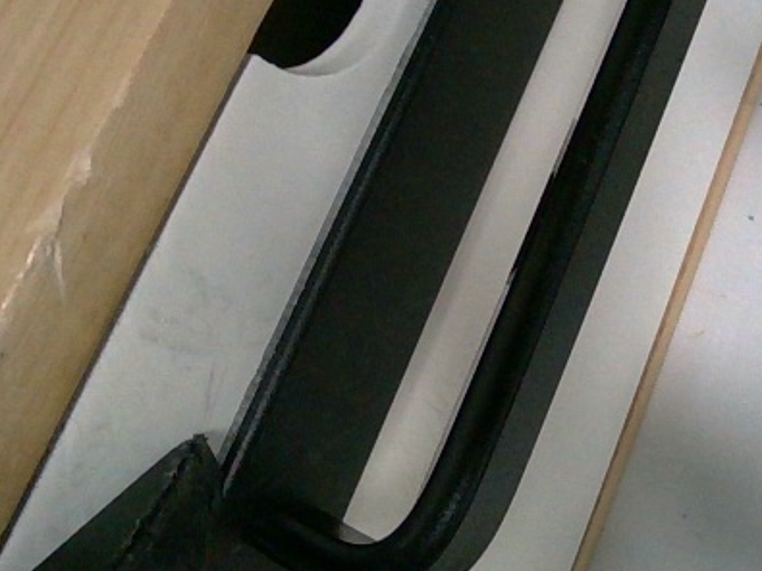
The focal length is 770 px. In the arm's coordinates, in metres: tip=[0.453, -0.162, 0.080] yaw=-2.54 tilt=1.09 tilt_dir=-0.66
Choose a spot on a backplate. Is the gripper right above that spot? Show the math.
Backplate: at (377, 375)
Going straight down, the gripper lands at: (499, 429)
Offset right in the picture ≈ -0.021 m
Offset up in the picture ≈ 0.011 m
Picture right, in the arm's axes = (cos(yaw), sin(yaw)) = (cos(-2.54), sin(-2.54)) = (-0.824, -0.566)
Picture up, in the arm's axes = (-sin(yaw), cos(yaw)) = (0.566, -0.824)
Move = offset right × picture right + offset up × picture up = -0.021 × (-0.824, -0.566) + 0.011 × (0.566, -0.824) = (0.024, 0.003) m
Target = tip + move = (0.453, -0.162) + (0.024, 0.003) = (0.477, -0.159) m
Distance to move = √(0.024² + 0.003²) = 0.024 m
Lined up (within 0.02 m)? 0.024 ≥ 0.02, so no
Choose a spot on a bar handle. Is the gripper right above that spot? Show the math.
Bar handle: at (396, 556)
Going straight down, the gripper lands at: (499, 429)
Offset right in the picture ≈ -0.012 m
Offset up in the picture ≈ -0.016 m
Picture right, in the arm's axes = (cos(yaw), sin(yaw)) = (cos(-2.54), sin(-2.54)) = (-0.824, -0.566)
Picture up, in the arm's axes = (-sin(yaw), cos(yaw)) = (0.566, -0.824)
Move = offset right × picture right + offset up × picture up = -0.012 × (-0.824, -0.566) + (-0.016) × (0.566, -0.824) = (0.001, 0.020) m
Target = tip + move = (0.453, -0.162) + (0.001, 0.020) = (0.454, -0.142) m
Distance to move = √(0.001² + 0.020²) = 0.02002 m
Lined up (within 0.02 m)? 0.02002 ≥ 0.02, so no
